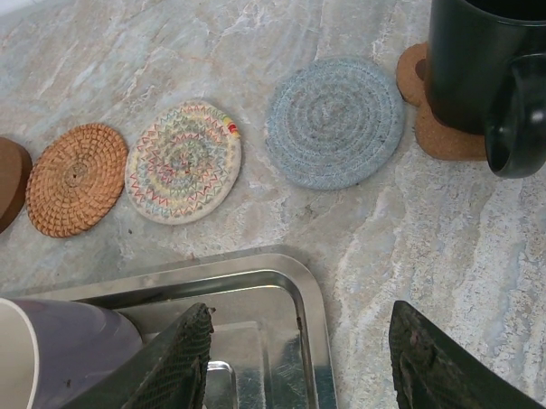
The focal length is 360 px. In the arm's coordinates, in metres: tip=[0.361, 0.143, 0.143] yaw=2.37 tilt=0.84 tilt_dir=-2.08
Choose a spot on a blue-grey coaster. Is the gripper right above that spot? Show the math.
Blue-grey coaster: pixel (334, 125)
Spot straight below the gripper: (359, 322)
Offset right in the image ≈ -0.009 m
Offset up in the image ≈ 0.134 m
Image right, in the arm's axes = (cos(yaw), sin(yaw)) = (cos(2.37), sin(2.37)) = (-0.717, 0.697)
Image up, in the arm's axes = (-sin(yaw), cos(yaw)) = (-0.697, -0.717)
Move = offset right * image right + offset up * image up = -0.009 * (-0.717, 0.697) + 0.134 * (-0.697, -0.717) = (-0.087, -0.102) m
New position = tip + move = (0.361, 0.143) + (-0.087, -0.102) = (0.274, 0.041) m
Length of the move = sqrt((-0.087)^2 + (-0.102)^2) = 0.134 m
Lined up (within 0.02 m)? 0.134 >= 0.02, so no
